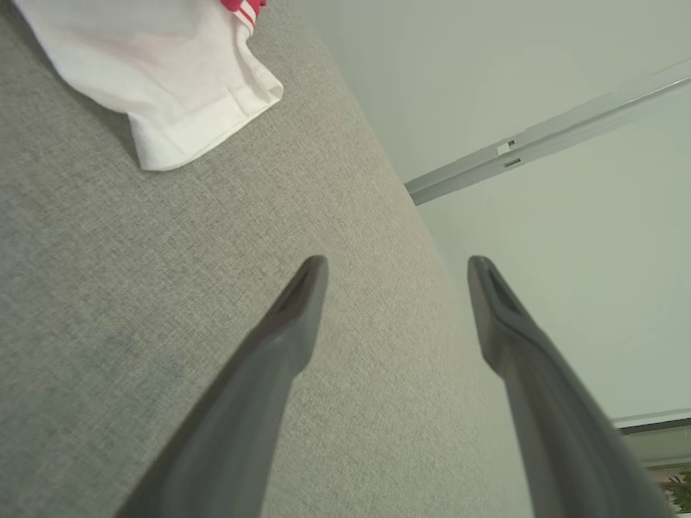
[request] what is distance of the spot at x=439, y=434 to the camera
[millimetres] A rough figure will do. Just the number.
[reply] 295
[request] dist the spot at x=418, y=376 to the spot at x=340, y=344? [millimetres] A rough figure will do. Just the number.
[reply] 101
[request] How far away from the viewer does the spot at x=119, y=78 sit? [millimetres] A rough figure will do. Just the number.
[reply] 153
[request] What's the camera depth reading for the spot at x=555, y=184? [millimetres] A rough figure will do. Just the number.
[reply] 689
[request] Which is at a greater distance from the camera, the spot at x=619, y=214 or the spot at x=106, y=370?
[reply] spot at x=619, y=214
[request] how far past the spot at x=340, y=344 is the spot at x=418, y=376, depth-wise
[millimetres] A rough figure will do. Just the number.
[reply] 64
